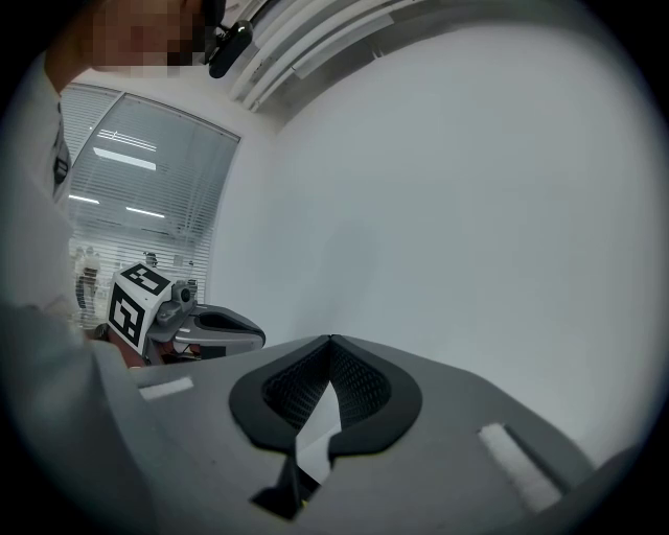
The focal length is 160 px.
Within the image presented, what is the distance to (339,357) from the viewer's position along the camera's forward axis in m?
0.09

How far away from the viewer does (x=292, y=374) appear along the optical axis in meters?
0.06

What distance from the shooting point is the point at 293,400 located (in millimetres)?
64

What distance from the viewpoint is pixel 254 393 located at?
1.69 inches

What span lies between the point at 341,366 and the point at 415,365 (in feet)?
0.15

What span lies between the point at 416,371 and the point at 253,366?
7.2cm

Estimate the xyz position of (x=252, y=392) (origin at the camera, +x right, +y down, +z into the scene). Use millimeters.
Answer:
(-29, 45, 43)

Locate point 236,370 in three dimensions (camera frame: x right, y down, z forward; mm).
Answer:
(-42, 44, 54)

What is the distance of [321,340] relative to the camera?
0.10m

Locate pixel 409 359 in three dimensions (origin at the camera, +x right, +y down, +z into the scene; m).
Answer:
(0.036, 0.046, 0.067)

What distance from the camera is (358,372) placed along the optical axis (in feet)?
0.24

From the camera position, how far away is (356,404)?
70mm

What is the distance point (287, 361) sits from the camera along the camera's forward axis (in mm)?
68

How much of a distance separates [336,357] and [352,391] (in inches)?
0.91

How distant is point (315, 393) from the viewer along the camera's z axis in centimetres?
8.4
